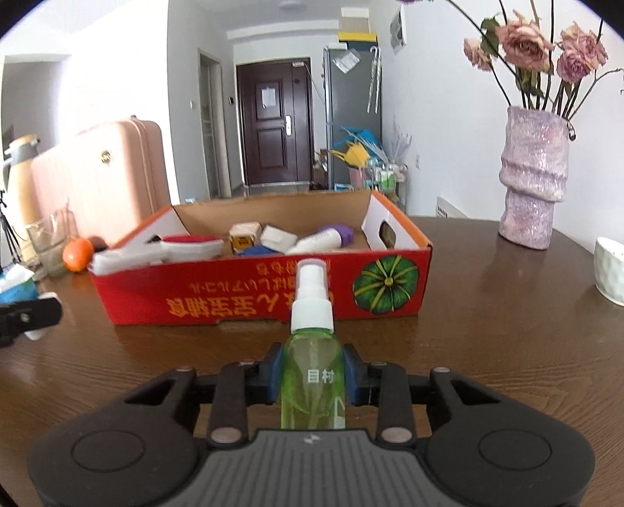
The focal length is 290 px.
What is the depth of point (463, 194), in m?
1.080
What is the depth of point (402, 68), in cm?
163.1
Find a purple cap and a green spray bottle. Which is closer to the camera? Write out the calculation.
Purple cap: at (345, 231), depth ≈ 41.4 cm
Green spray bottle: at (312, 381), depth ≈ 11.7 cm
Comparison: 11.7 < 41.4
Answer: green spray bottle
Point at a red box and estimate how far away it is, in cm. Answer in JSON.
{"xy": [378, 277], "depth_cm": 23.9}
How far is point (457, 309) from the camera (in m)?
0.271
